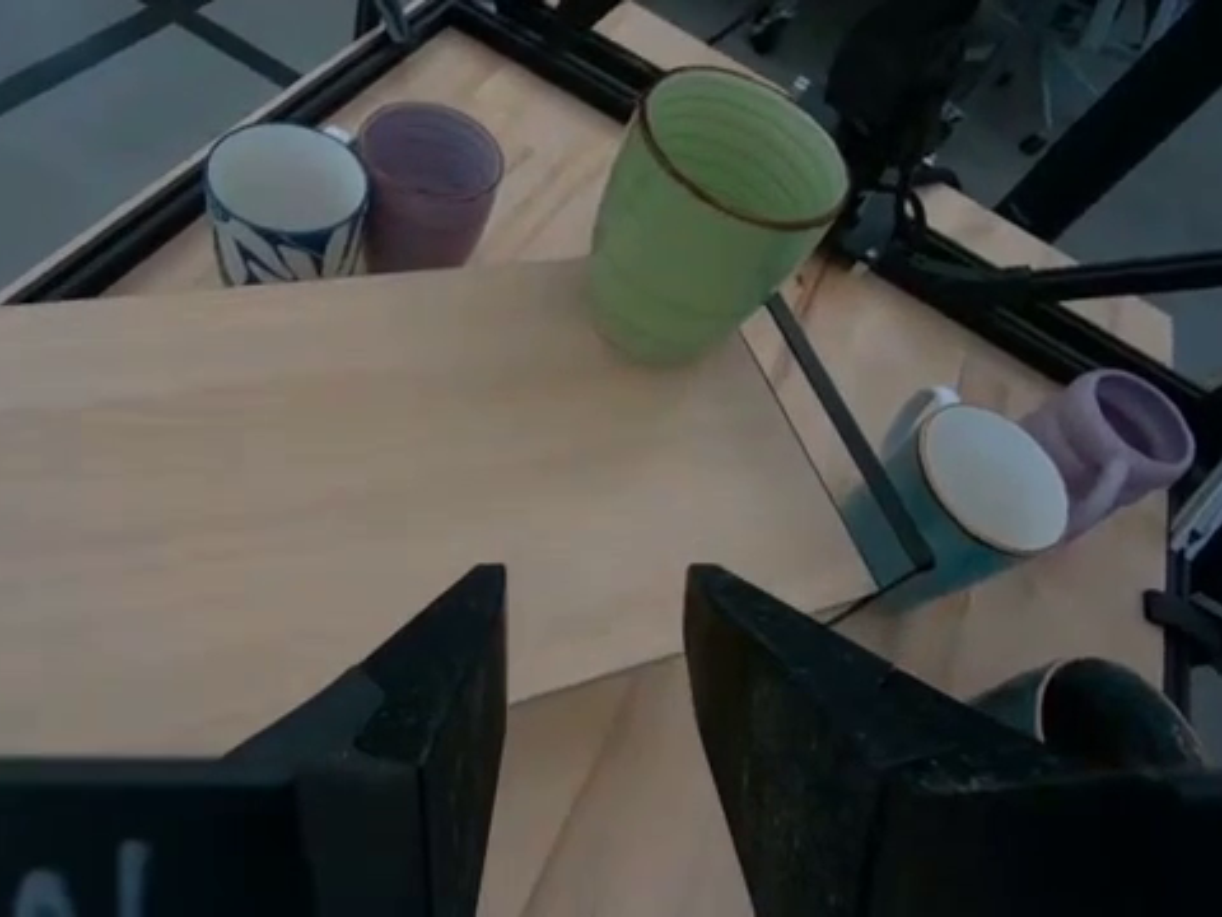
If the robot picked up the green mug at column 709, row 243, it would carry it to the lavender mug at column 431, row 154 by moving it to the left in the frame.
Against the lavender mug at column 431, row 154, in depth from the camera, the green mug at column 709, row 243 is closer.
